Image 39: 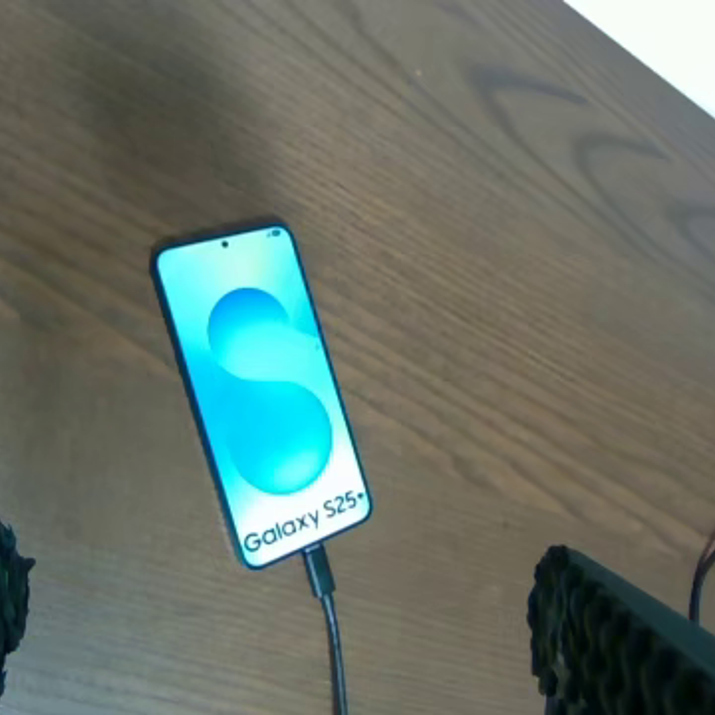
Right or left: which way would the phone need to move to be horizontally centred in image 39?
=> Right.
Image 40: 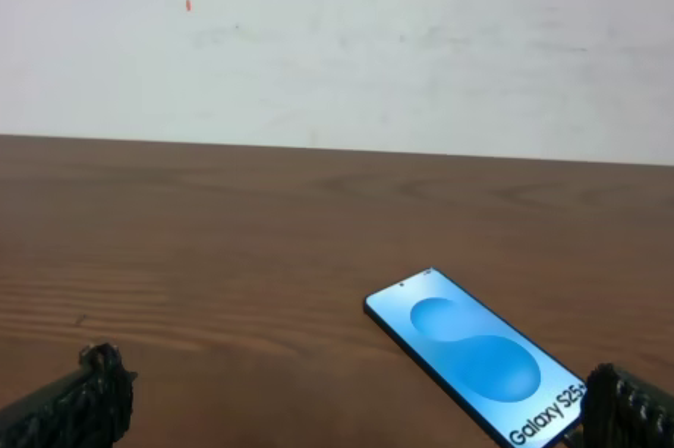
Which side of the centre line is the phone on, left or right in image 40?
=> Right.
